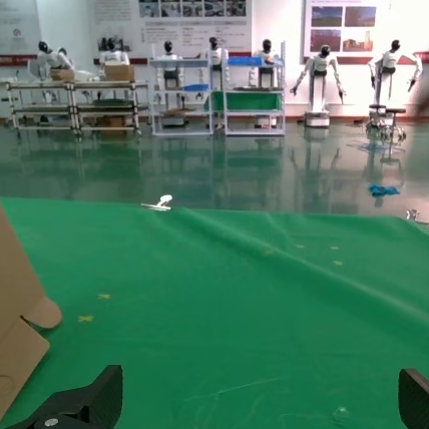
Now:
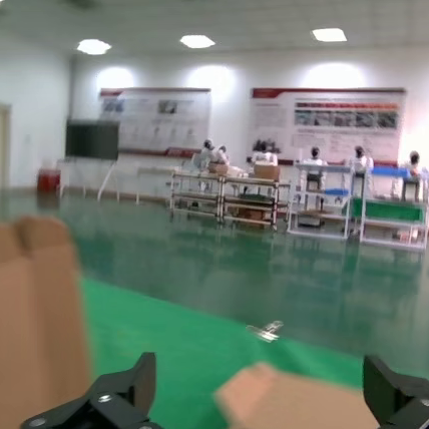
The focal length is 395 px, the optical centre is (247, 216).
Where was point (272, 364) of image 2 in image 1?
[171, 227]
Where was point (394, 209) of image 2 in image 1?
[253, 99]
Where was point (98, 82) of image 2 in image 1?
out of view
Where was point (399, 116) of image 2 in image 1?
[248, 3]
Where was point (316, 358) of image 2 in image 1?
[209, 216]
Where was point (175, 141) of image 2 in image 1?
[0, 46]
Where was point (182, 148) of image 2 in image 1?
[12, 55]
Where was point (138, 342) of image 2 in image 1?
[31, 234]
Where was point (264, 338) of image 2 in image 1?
[158, 210]
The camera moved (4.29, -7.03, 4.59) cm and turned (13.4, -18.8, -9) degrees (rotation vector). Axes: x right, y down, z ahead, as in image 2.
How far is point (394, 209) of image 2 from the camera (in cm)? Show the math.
In image 1: (253, 99)
Lens distortion: small
With the camera's turn undone = (253, 99) rotated by (-13.4, 18.8, 9) degrees = (397, 203)
Shift in y = 203 - 209 = -6 px, too small to triangulate
Estimated depth: about 494.3 cm
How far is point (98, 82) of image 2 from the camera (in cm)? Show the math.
In image 1: out of view, so can't triangulate
Estimated depth: about 703.1 cm
